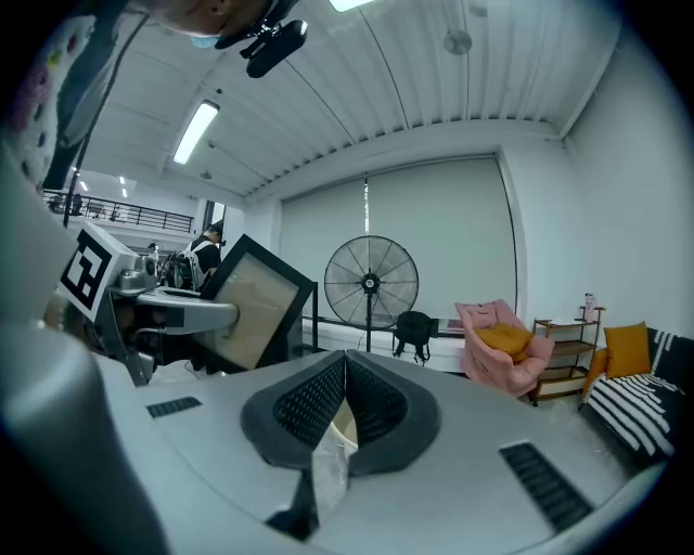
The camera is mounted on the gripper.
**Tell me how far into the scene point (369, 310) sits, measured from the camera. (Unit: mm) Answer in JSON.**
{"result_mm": 1378}

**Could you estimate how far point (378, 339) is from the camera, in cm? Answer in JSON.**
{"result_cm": 177.6}

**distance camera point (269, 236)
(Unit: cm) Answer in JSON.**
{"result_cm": 287.7}

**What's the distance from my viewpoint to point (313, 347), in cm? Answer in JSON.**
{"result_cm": 172.3}

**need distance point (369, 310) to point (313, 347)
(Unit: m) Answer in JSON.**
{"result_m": 0.830}

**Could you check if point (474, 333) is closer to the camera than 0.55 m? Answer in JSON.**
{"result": false}

